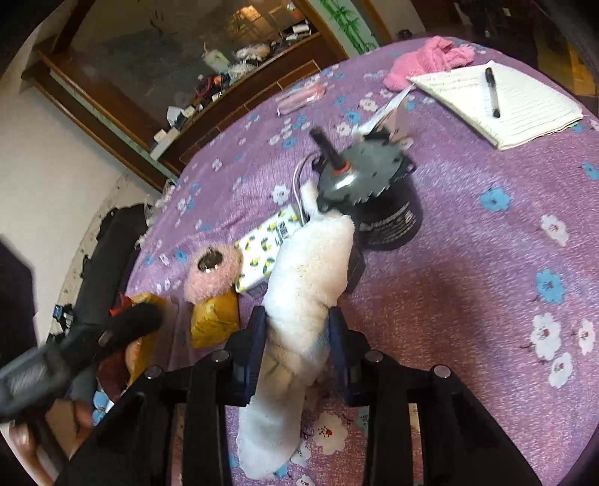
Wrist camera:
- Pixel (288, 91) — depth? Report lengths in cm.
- 44.3 cm
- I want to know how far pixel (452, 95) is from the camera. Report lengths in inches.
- 6.5 in
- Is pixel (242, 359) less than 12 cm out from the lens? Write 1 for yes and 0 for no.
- 1
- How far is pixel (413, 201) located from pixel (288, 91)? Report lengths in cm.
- 48.1 cm
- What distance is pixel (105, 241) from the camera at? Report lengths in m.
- 1.020 m
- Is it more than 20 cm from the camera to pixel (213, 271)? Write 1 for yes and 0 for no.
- 0
